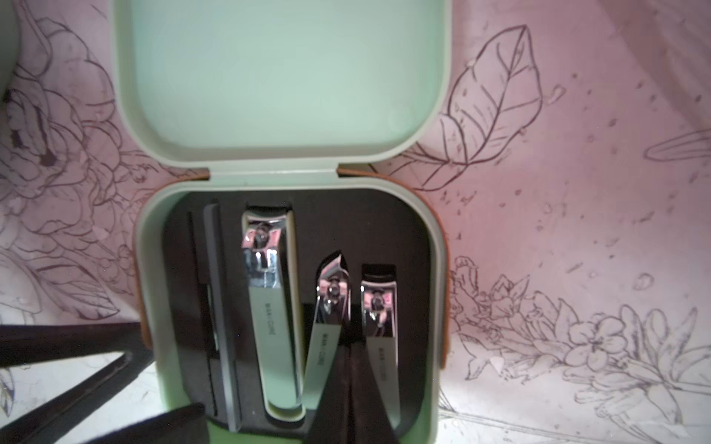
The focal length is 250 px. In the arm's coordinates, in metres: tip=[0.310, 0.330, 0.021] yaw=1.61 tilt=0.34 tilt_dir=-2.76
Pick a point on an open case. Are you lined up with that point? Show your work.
Open case: pixel (148, 269)
Spot straight below the gripper: (354, 339)
Offset right in the image ≈ -0.075 m
Offset up in the image ≈ 0.032 m
Image right, in the arm's axes = (cos(yaw), sin(yaw)) = (cos(1.61), sin(1.61)) = (-0.039, 0.999)
Image up, in the arm's axes = (-sin(yaw), cos(yaw)) = (-0.999, -0.039)
Move = offset right * image right + offset up * image up = -0.075 * (-0.039, 0.999) + 0.032 * (-0.999, -0.039) = (-0.029, -0.076) m
Target = tip + move = (0.310, 0.330) + (-0.029, -0.076) = (0.281, 0.254) m
Distance to move = sqrt((-0.029)^2 + (-0.076)^2) = 0.081 m
Lined up (within 0.02 m)? 0.081 >= 0.02, so no
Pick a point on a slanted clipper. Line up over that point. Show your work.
Slanted clipper: pixel (330, 300)
Spot straight below the gripper: (354, 339)
Offset right in the image ≈ -0.008 m
Offset up in the image ≈ 0.023 m
Image right, in the arm's axes = (cos(yaw), sin(yaw)) = (cos(1.61), sin(1.61)) = (-0.039, 0.999)
Image up, in the arm's axes = (-sin(yaw), cos(yaw)) = (-0.999, -0.039)
Move = offset right * image right + offset up * image up = -0.008 * (-0.039, 0.999) + 0.023 * (-0.999, -0.039) = (-0.023, -0.009) m
Target = tip + move = (0.310, 0.330) + (-0.023, -0.009) = (0.287, 0.321) m
Distance to move = sqrt((-0.023)^2 + (-0.009)^2) = 0.025 m
Lined up before the move (within 0.02 m)? 0.025 >= 0.02, so no
